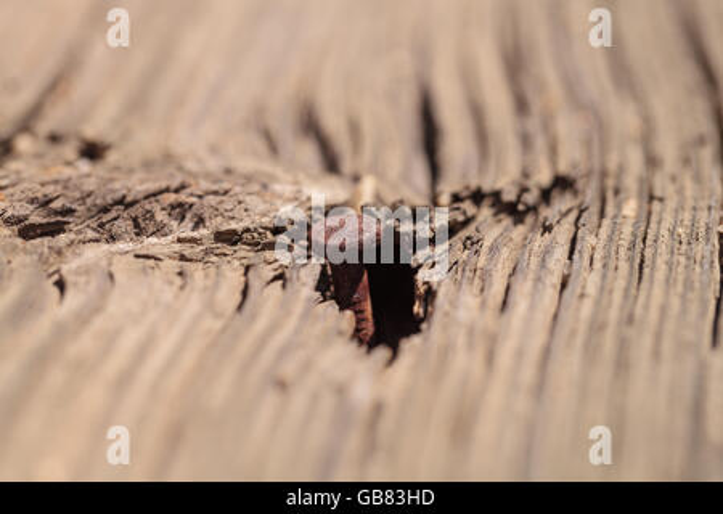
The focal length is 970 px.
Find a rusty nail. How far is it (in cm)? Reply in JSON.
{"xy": [352, 272], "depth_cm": 12.0}
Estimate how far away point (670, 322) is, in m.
0.110
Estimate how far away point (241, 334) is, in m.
0.110
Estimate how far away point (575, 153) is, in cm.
14.2
